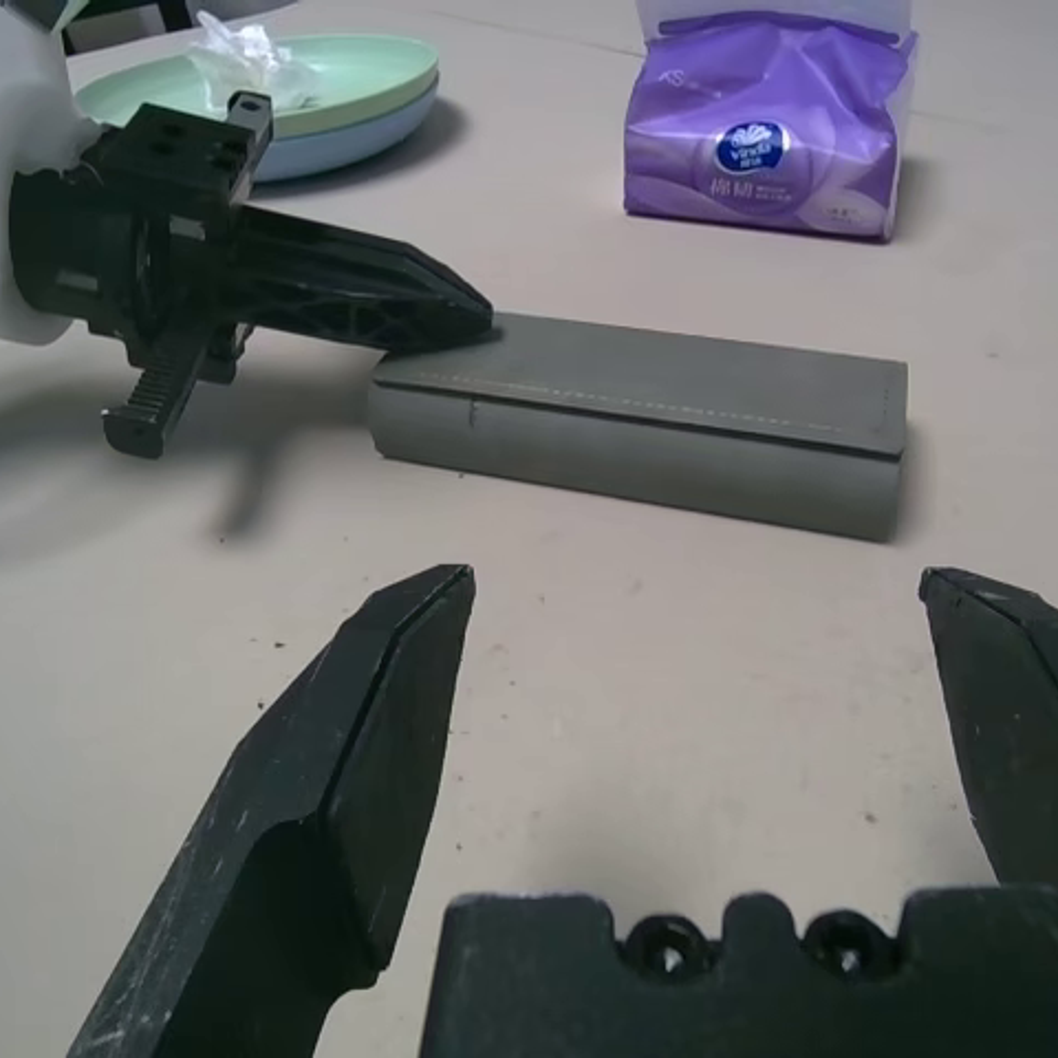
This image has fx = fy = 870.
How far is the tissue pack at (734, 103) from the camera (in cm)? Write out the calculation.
Physical size ≈ 11.0 cm
Edges: (634, 93), (903, 122)
Size in pixels = sqrt((903 - 634)^2 + (122 - 93)^2) = 271 px
Distance from the camera = focal length * physical size / size in pixels = 870 * 11.0 / 271 = 35.3 cm
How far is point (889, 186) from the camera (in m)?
0.354
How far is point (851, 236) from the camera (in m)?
0.380
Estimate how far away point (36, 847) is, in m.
0.170
